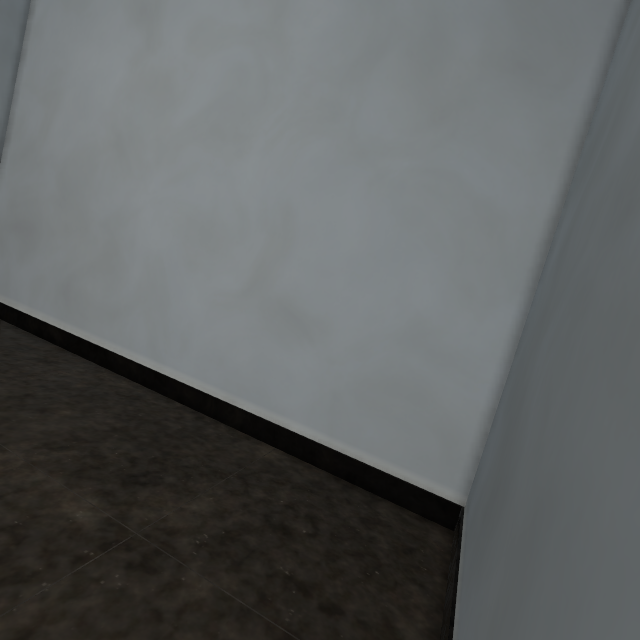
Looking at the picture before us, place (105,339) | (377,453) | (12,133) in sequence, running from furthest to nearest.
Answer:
(12,133) → (105,339) → (377,453)

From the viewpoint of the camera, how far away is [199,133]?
1616 millimetres

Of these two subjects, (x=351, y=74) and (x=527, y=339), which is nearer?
(x=527, y=339)

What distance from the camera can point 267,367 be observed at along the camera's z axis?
4.891ft

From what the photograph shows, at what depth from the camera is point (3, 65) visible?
1.99 metres

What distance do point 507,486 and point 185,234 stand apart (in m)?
1.44

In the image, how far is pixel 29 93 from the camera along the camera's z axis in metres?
2.01

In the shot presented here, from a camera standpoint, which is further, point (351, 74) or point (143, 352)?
point (143, 352)

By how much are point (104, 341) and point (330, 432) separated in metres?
1.12

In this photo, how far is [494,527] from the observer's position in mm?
659

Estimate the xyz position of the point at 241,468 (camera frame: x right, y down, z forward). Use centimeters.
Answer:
(-24.7, 46.7, 125.9)

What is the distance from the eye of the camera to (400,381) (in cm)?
130.7

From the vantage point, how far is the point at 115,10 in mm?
1794

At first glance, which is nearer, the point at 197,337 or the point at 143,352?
the point at 197,337

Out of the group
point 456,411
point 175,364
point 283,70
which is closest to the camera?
point 456,411

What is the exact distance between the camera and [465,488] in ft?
4.04

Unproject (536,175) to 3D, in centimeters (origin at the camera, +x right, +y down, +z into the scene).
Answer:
(62.9, -42.0, 116.5)

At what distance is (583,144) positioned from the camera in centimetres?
112.2

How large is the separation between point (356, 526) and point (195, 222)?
124.8cm

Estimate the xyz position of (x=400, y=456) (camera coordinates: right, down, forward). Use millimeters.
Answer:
(262, 444, 1305)

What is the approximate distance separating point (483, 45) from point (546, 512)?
1340mm

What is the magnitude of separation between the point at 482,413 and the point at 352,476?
0.48 metres

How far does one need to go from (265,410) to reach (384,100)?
3.797 ft
